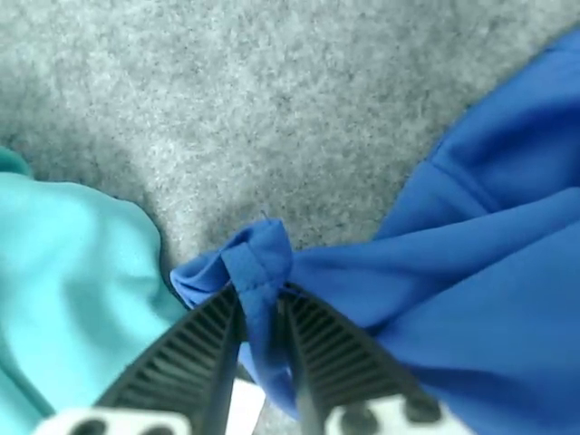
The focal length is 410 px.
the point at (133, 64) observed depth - 6 inches
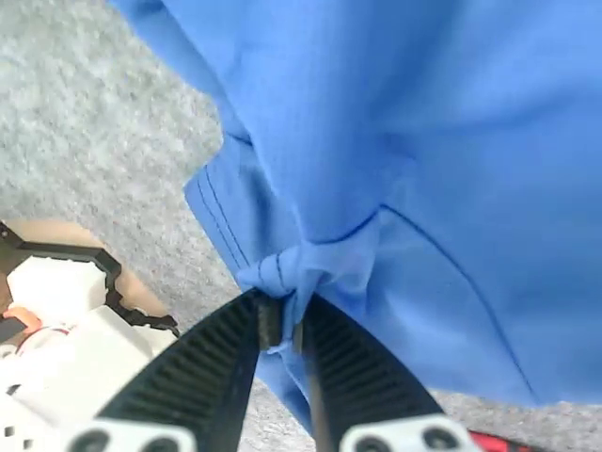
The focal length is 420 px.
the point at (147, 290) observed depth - 9 inches
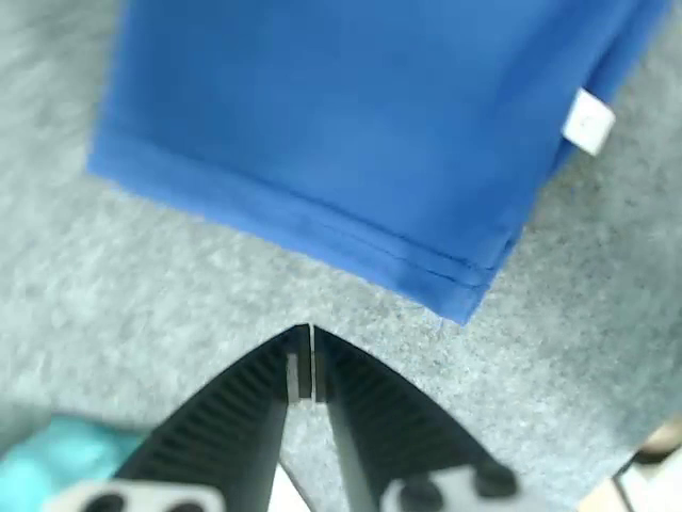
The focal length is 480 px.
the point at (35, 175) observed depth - 7 inches
